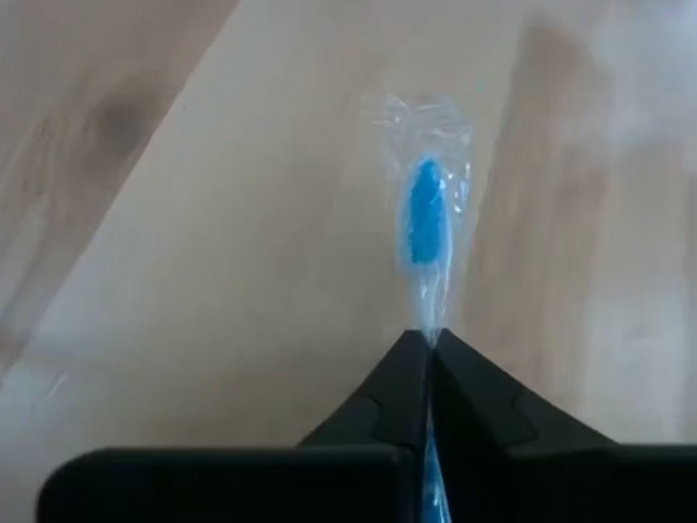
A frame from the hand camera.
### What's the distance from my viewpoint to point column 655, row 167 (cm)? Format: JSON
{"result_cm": 18}

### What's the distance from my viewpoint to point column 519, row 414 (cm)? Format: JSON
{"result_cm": 6}

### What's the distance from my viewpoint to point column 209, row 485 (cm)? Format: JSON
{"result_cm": 4}

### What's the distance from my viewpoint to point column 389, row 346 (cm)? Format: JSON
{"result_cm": 12}

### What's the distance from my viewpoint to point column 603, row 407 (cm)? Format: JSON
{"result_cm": 14}

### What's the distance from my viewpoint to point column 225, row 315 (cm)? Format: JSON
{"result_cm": 11}

